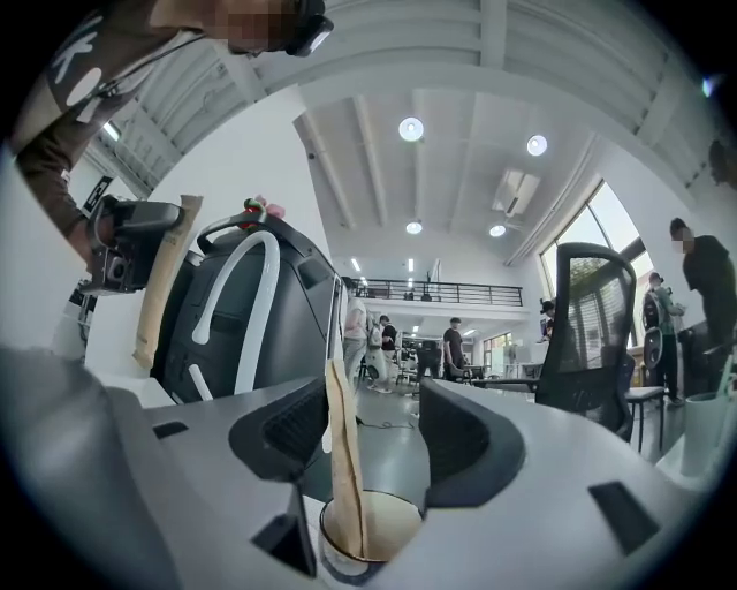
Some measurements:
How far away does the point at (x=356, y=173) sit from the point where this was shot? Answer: around 536.0 centimetres
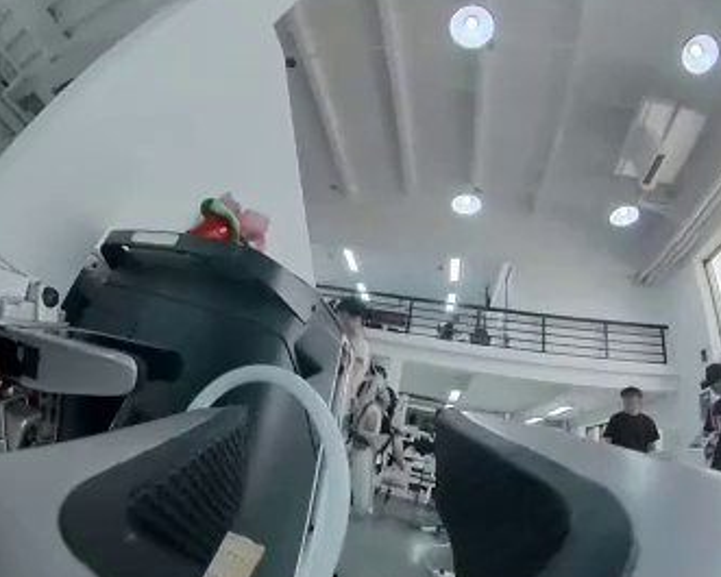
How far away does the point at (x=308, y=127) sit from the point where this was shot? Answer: around 651.1 centimetres
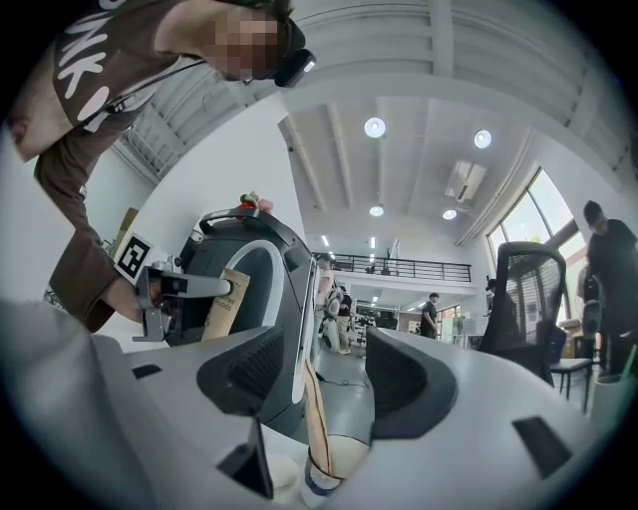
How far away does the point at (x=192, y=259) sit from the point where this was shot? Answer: around 56.8 centimetres
